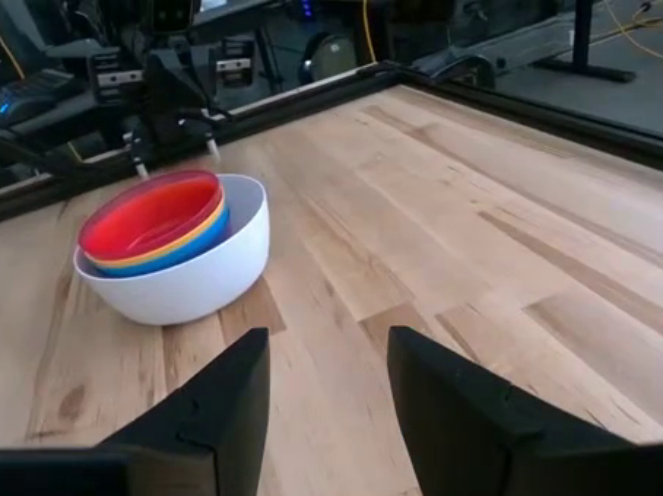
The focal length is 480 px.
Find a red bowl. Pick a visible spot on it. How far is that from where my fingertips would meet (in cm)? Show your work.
Where the fingertips would meet: pixel (333, 346), depth ≈ 10.9 cm
Red bowl: pixel (162, 206), depth ≈ 42.9 cm
Forward = object depth − fingertip depth = 42.9 − 10.9 = 32.0 cm
Right of the fingertips ≈ -12.2 cm
Down from the fingertips ≈ -7.2 cm
Distance = √(forward² + right² + down²) = √(32.0² + (-12.2)² + (-7.2)²) = 35.0 cm
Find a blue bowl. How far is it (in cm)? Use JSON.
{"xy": [199, 245], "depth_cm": 34.5}
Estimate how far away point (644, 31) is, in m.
3.308
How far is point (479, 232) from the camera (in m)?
0.368
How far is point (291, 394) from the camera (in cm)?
27.9
